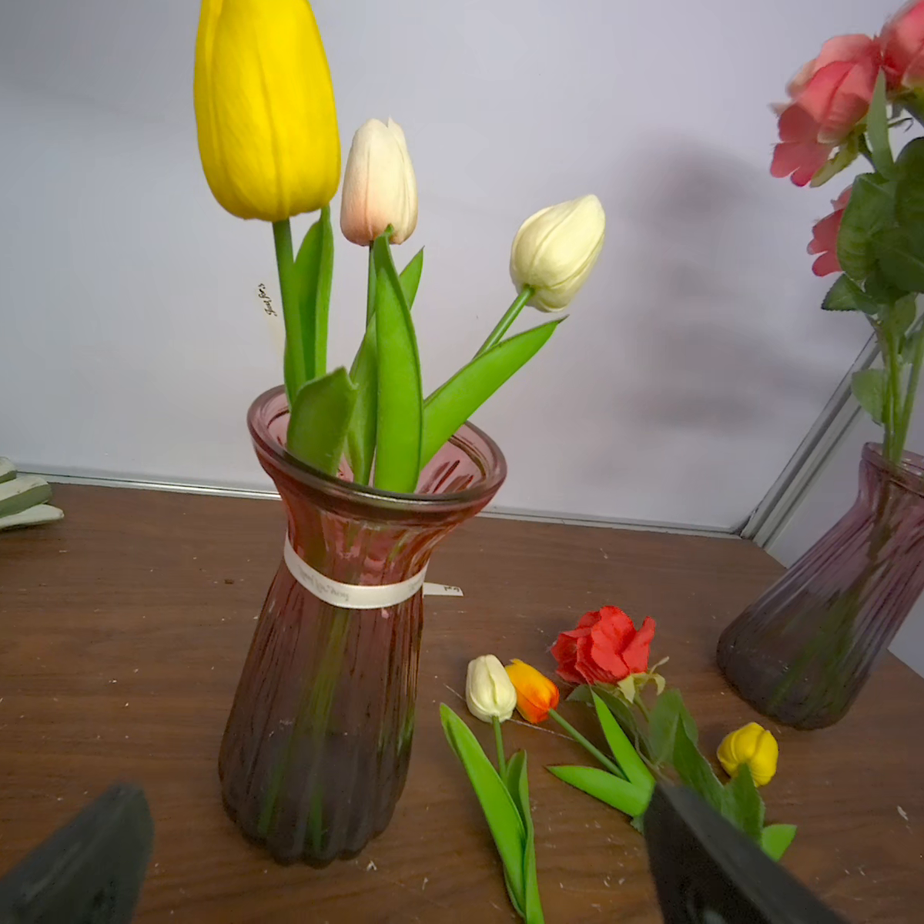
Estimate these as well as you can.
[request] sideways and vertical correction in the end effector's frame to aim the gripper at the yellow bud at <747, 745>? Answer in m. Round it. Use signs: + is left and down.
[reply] -0.26, 0.23
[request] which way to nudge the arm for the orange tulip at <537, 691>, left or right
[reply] right
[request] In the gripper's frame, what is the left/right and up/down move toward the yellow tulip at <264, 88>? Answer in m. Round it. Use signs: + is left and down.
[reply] 0.03, -0.11
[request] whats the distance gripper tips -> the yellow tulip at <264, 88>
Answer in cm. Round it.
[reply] 14
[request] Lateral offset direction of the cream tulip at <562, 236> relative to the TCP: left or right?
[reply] right
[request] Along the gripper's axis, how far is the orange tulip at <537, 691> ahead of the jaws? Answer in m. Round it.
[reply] 0.22
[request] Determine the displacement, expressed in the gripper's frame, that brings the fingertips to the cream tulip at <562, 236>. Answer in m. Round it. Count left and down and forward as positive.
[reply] -0.07, -0.08, 0.17
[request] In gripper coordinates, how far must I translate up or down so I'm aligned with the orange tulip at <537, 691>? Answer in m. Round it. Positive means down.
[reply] 0.20
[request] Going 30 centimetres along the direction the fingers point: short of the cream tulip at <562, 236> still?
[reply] no
